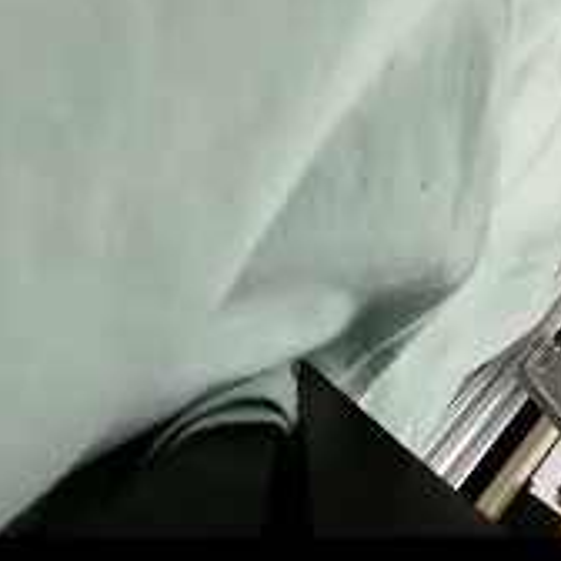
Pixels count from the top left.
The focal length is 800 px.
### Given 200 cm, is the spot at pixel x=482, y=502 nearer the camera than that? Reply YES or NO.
YES

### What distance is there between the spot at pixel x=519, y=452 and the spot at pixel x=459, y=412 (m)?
0.380 m

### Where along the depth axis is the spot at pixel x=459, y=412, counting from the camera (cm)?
50.4 cm

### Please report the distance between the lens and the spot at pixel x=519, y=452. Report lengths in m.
0.843 m

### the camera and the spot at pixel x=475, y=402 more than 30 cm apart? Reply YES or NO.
YES

